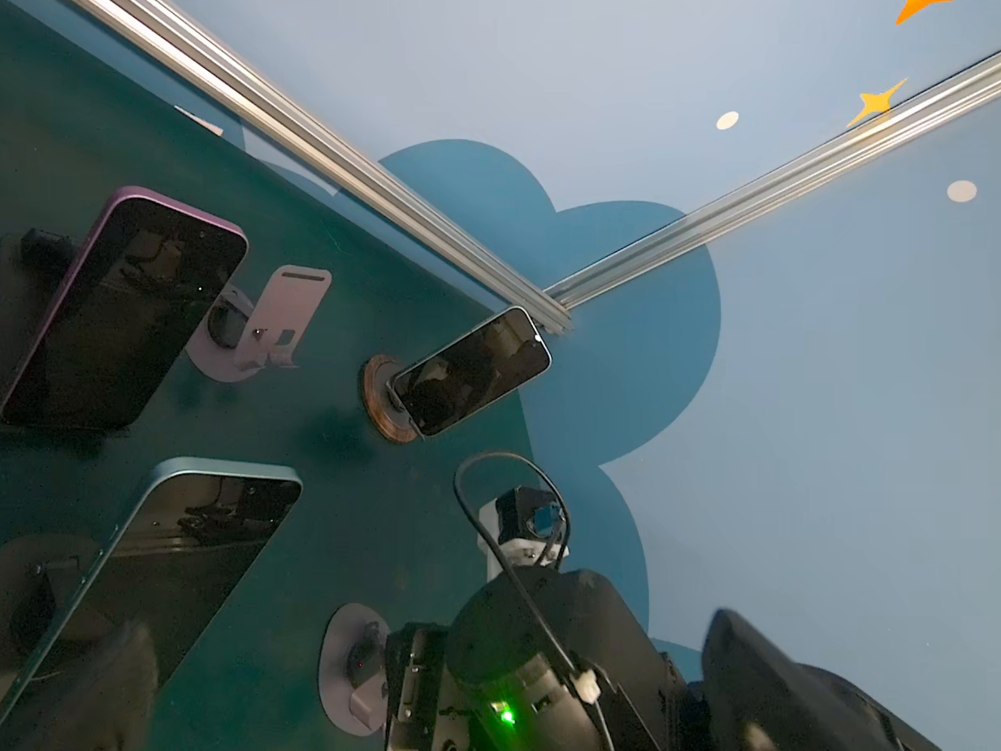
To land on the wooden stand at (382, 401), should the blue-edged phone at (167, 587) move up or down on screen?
Up.
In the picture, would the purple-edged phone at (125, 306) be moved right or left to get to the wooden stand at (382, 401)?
Right.
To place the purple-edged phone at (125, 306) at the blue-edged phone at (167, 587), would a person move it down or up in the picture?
Down.
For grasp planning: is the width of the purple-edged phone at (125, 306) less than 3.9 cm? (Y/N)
N.
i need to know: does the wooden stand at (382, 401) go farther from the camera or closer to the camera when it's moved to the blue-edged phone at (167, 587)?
Closer.
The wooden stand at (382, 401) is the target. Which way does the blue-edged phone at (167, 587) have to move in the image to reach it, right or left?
Right.
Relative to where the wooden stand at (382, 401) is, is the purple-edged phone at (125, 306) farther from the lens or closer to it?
Closer.
